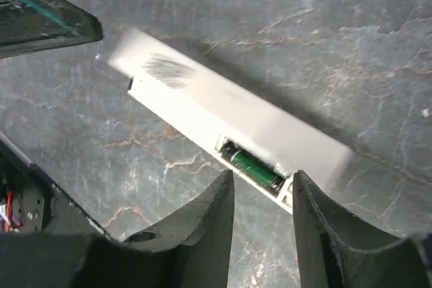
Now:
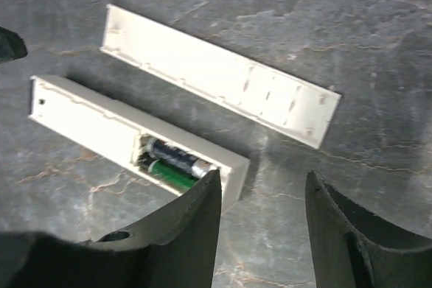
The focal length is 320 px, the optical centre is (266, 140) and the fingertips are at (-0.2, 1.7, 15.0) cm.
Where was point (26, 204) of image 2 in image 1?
[106, 167]
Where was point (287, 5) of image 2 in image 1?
[395, 24]
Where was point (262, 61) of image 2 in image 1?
[357, 74]
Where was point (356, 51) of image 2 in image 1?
out of view
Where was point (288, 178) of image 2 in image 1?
[363, 190]
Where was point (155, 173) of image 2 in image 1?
[237, 162]
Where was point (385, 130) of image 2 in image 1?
out of view
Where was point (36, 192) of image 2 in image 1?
[116, 158]
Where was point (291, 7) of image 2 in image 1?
[399, 26]
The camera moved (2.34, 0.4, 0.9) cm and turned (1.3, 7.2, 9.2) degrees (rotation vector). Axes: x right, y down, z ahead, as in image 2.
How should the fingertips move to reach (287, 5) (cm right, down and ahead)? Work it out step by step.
Match in image 1: (395, 24)
Lens distortion: small
Corrected for the turn = (395, 24) rotated by (-1.3, -7.2, -9.2) degrees = (331, 21)
Shift in x = 331 - 287 = 44 px
Pixels from centre = 331 - 266 = 65 px
Depth = (focal length · move right - pixels from centre · move ahead) / shift = (320 · 2.34 - 65 · 0.9) / 44 = (748.8 - 58.5) / 44 = 690.3 / 44 = 15.7 cm
Right of the camera = (x - centre x) · depth / focal length = (287 - 266) · 15.7 / 320 = 1.0 cm
Down from the camera = (y - centre y) · depth / focal length = (5 - 140) · 15.7 / 320 = -6.6 cm
Offset = (right, down, depth) - fingertips = (1.0, -6.6, 15.7) - (-0.2, 1.7, 15.0) = (1.2, -8.3, 0.7) cm
Between the fingers? no
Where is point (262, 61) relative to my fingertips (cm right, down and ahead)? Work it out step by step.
Match in image 1: (357, 74)
Lens distortion: small
Corrected for the turn = (357, 74) rotated by (-1.3, -7.2, -9.2) degrees = (304, 73)
Shift in x = 304 - 262 = 42 px
Pixels from centre = 304 - 266 = 38 px
Depth = (focal length · move right - pixels from centre · move ahead) / shift = (320 · 2.34 - 38 · 0.9) / 42 = (748.8 - 34.2) / 42 = 714.6 / 42 = 17.0 cm
Right of the camera = (x - centre x) · depth / focal length = (262 - 266) · 17.0 / 320 = -0.2 cm
Down from the camera = (y - centre y) · depth / focal length = (61 - 140) · 17.0 / 320 = -4.2 cm
Offset = (right, down, depth) - fingertips = (-0.2, -4.2, 17.0) - (-0.2, 1.7, 15.0) = (0.0, -5.9, 2.0) cm
Between the fingers? no
